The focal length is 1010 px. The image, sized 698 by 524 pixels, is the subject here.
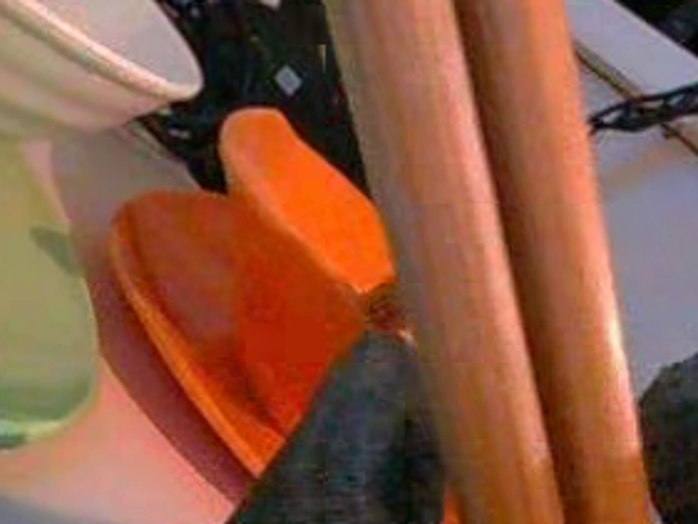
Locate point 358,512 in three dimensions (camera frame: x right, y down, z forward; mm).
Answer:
(1, 19, 76)

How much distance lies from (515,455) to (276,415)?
236 millimetres

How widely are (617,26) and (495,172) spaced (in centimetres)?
58.9

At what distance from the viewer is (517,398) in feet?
0.244

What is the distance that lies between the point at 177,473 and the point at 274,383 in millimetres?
49

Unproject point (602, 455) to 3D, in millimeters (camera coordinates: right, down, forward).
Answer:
(20, 15, 77)

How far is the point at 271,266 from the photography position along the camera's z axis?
279mm

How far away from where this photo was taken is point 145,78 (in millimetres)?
228

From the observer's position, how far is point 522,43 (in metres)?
0.074

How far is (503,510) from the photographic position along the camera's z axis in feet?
0.247

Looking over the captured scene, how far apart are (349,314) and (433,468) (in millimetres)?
171

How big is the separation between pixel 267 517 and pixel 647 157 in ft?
1.739

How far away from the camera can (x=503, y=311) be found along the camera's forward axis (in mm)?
74

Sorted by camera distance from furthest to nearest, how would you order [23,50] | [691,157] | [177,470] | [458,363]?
[691,157] → [177,470] → [23,50] → [458,363]

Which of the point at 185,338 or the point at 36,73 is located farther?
the point at 185,338

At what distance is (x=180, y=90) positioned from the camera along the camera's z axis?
0.248m

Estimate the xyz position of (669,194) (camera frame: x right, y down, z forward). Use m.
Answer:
(0.180, -0.038, 0.546)

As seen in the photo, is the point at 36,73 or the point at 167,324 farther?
the point at 167,324

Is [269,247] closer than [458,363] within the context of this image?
No

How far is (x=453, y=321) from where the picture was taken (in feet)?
0.243

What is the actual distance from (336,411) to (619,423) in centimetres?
2.6

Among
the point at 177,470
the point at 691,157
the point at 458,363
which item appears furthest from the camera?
the point at 691,157

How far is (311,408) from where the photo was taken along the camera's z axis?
0.303 ft
